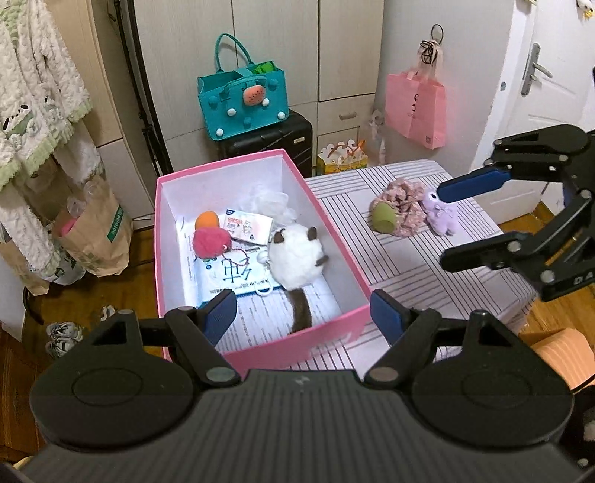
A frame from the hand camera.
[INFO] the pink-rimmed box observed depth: 0.41 meters.
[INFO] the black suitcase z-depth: 0.95 meters.
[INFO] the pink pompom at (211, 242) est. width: 0.05 meters.
